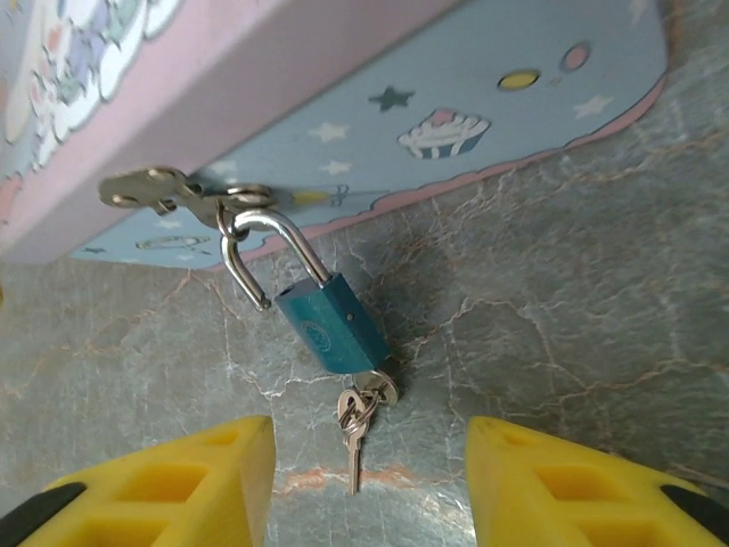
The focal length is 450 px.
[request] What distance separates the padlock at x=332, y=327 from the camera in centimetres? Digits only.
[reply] 11.2
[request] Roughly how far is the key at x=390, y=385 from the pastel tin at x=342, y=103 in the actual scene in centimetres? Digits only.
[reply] 7.8
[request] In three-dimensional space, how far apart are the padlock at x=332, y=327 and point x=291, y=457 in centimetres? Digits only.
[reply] 6.1
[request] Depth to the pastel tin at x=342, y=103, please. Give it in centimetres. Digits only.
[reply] 6.9
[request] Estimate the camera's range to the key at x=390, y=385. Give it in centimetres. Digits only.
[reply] 12.1
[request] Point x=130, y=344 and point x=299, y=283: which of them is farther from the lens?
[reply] point x=130, y=344
